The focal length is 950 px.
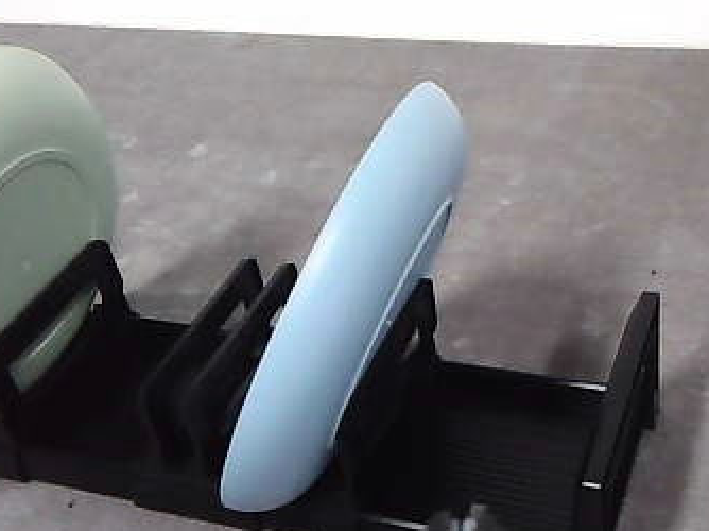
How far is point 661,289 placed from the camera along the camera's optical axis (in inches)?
21.05

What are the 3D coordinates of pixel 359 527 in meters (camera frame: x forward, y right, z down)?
(0.425, 0.002, 0.118)

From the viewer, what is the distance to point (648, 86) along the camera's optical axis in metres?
0.719

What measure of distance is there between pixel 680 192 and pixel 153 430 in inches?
14.27

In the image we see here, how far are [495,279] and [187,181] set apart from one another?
267mm

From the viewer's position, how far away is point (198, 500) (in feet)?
1.501

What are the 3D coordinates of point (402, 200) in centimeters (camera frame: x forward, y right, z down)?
(33.4, 1.7, -2.2)

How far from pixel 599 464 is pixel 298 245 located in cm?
33.2

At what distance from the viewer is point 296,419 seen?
0.339 metres

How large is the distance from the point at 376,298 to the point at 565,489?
158 millimetres

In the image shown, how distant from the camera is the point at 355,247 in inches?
12.63

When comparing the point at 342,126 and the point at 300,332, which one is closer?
the point at 300,332

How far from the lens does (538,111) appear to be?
718 millimetres

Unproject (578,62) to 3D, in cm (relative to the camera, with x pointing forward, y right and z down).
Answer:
(76.7, 17.9, -16.2)

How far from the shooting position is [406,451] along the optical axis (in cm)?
46.7

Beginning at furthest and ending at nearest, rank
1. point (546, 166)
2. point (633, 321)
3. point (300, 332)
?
point (546, 166), point (633, 321), point (300, 332)

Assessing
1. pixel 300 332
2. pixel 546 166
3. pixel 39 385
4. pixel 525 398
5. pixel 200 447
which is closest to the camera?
pixel 300 332

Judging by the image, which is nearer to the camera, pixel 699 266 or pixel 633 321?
pixel 633 321

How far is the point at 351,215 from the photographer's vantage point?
320 millimetres

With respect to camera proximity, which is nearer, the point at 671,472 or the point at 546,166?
the point at 671,472

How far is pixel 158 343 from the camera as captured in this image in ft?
1.840

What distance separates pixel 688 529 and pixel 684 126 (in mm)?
349

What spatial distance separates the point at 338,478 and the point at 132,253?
0.988 feet
